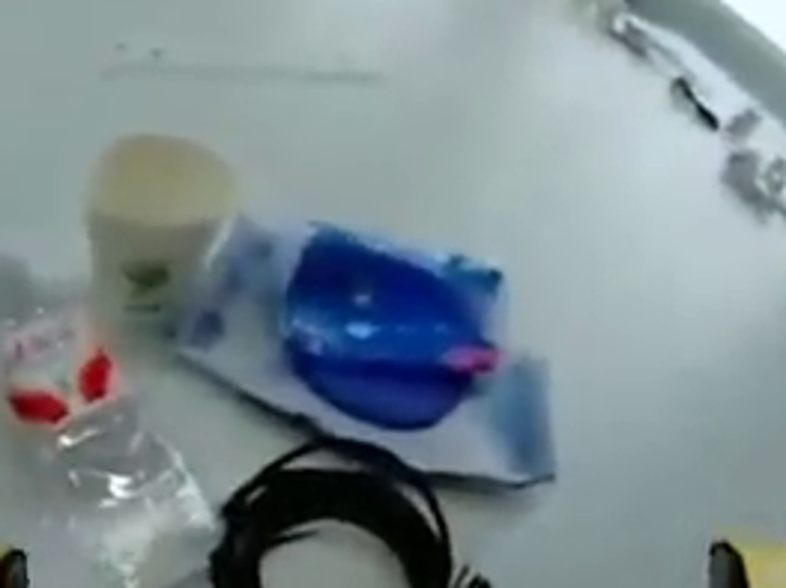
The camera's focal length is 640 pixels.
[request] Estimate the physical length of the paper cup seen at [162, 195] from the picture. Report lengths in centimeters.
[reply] 9.5 centimeters or so.
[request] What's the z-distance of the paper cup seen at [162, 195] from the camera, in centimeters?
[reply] 30.1 centimeters from the camera.
